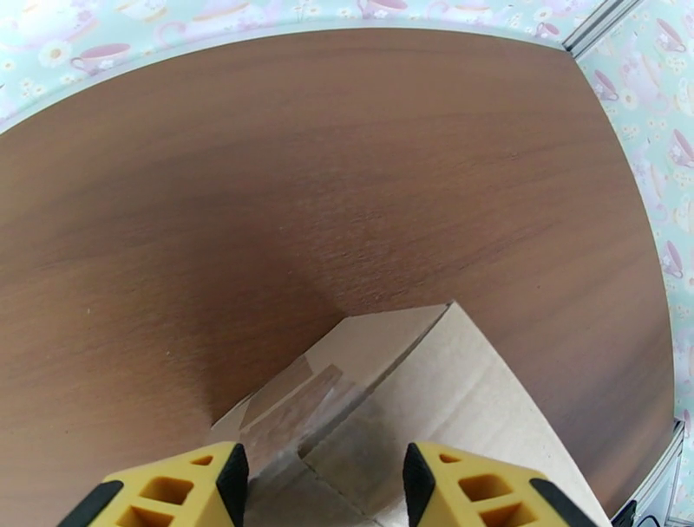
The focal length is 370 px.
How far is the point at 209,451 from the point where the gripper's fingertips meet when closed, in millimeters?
34

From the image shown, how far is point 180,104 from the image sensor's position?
0.908 ft

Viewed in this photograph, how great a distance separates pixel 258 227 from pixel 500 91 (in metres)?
0.317

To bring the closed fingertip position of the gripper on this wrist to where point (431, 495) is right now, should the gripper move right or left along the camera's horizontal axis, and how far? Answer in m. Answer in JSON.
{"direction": "right", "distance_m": 0.020}

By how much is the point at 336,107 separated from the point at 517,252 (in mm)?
214

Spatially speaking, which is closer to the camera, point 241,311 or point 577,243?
point 241,311

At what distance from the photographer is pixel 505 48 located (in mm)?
370

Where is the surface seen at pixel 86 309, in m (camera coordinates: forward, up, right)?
(0.236, -0.029, -0.189)

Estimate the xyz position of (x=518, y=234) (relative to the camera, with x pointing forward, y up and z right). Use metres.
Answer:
(0.314, 0.036, 0.181)

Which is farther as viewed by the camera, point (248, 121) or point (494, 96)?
point (494, 96)

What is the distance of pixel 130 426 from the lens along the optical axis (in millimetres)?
228

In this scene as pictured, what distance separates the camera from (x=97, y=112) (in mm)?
262

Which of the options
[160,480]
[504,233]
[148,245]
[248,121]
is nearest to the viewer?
[160,480]

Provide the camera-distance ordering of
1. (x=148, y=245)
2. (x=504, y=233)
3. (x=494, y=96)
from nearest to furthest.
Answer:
(x=148, y=245), (x=504, y=233), (x=494, y=96)

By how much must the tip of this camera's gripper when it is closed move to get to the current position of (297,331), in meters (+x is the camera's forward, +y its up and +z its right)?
(0.173, 0.005, -0.026)

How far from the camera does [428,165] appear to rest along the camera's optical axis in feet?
1.008

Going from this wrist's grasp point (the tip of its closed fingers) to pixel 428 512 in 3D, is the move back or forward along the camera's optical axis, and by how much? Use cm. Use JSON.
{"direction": "back", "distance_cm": 2.4}

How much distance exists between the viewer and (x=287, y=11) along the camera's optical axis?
318 mm

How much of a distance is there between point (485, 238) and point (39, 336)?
0.397m

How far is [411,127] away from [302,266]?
0.165m

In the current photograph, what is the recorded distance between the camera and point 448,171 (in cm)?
31.0

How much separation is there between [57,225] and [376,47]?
0.351 m

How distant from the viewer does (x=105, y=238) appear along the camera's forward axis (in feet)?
0.812

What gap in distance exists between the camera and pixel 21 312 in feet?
0.728

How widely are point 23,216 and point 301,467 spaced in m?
0.323

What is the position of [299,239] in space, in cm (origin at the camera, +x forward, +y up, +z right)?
(27.5, 2.4, -2.2)
